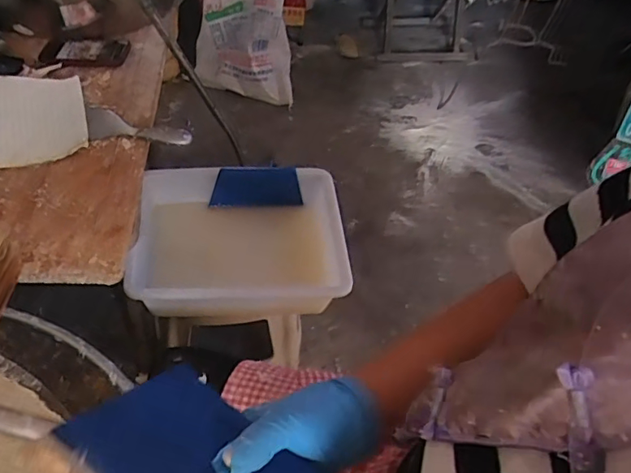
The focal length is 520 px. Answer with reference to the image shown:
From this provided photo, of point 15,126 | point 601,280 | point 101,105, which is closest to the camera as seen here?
point 601,280

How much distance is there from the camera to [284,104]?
5.869 feet

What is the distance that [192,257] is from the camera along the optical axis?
103.0cm

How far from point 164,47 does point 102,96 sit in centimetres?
19.4

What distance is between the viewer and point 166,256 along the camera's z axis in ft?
3.34

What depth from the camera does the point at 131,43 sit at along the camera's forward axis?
96.8cm

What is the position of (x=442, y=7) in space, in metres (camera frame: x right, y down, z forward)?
(0.413, -0.762, 1.823)

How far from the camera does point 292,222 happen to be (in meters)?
1.02

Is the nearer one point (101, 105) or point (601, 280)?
point (601, 280)

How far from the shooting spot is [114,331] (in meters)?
1.10

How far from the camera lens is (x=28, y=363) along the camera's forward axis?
3.432ft

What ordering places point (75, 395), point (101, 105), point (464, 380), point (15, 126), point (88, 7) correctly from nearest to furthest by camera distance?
point (464, 380)
point (15, 126)
point (101, 105)
point (88, 7)
point (75, 395)

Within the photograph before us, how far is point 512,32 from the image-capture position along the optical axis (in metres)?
1.58

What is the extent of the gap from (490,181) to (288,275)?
76.6 centimetres

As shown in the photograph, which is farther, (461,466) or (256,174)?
(256,174)

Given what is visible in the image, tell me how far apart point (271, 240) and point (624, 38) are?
3.550 feet

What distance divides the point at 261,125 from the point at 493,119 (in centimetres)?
72.2

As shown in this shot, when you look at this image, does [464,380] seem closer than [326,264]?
Yes

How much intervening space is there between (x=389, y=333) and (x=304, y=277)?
29.9cm

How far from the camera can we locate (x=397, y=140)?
1.66 meters

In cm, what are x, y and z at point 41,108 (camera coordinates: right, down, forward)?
(-44.8, -21.1, 79.7)

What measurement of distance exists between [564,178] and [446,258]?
0.41 m

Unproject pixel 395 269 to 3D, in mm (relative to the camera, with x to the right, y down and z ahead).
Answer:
(194, 85, 1349)
